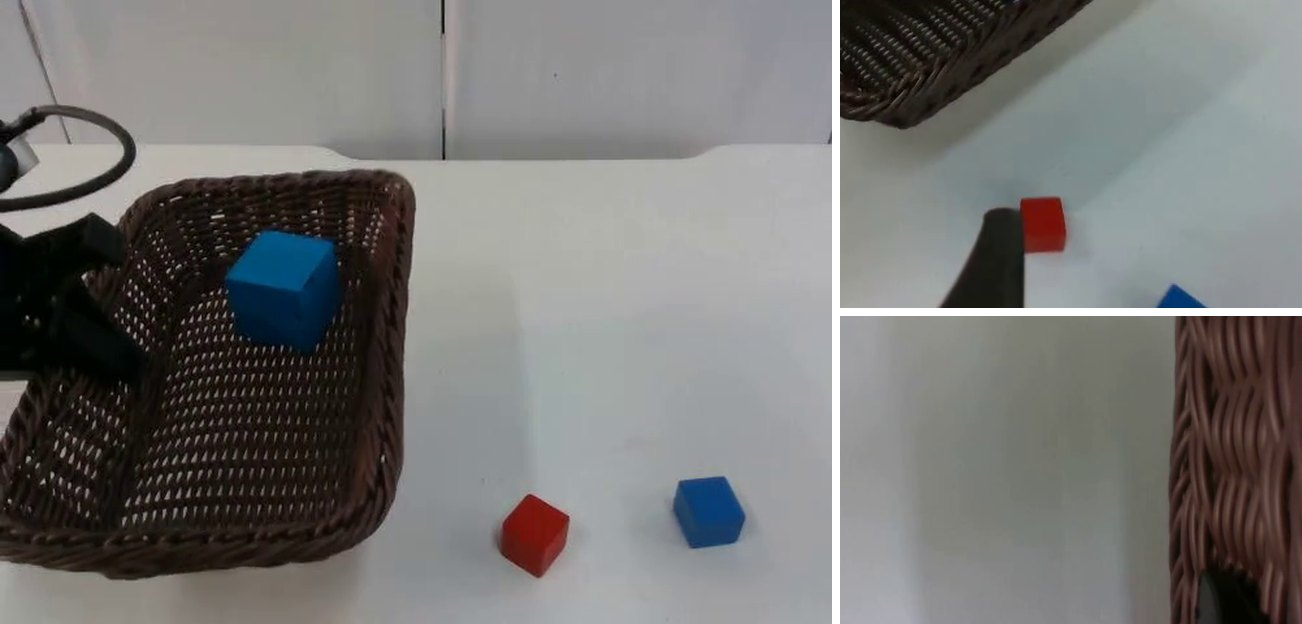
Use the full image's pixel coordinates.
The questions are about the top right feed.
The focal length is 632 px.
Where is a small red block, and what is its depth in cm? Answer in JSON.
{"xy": [1043, 223], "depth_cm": 42.2}
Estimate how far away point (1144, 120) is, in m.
0.509
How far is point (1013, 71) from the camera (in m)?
0.542
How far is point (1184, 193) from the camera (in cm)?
46.8
